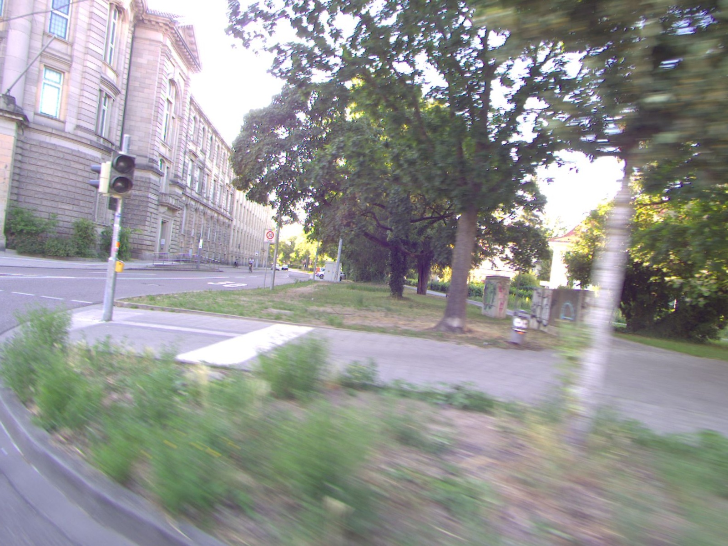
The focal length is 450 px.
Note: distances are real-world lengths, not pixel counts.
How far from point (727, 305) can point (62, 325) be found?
22572 mm

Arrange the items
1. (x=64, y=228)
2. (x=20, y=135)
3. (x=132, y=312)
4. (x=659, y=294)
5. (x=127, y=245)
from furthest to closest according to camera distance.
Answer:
(x=127, y=245), (x=64, y=228), (x=20, y=135), (x=659, y=294), (x=132, y=312)

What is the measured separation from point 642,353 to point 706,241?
3164mm

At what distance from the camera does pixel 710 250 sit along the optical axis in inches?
467

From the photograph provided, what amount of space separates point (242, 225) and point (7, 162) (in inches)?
2168

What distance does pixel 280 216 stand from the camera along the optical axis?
76.0 ft

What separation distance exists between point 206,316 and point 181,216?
126 feet

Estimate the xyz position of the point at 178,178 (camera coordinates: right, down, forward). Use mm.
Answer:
(-16382, -8016, 41152)

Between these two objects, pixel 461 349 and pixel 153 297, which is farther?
pixel 153 297

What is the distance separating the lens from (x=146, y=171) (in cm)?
3445

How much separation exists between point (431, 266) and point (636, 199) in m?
27.6

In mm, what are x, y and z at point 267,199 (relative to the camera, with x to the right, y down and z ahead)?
(-4834, -3572, 23216)

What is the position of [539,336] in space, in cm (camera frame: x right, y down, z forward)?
(511, 177, 1270)

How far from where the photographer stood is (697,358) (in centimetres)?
1178

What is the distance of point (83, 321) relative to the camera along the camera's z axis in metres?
8.88

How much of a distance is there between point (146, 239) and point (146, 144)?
6.75 m

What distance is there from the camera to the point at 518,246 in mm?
16466

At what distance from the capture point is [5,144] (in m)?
24.4

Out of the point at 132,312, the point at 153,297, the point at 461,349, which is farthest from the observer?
the point at 153,297

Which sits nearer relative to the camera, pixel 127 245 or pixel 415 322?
pixel 415 322

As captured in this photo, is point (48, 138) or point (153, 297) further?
point (48, 138)

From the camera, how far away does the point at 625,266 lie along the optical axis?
3.62 m

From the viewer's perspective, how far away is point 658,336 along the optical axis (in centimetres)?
1895
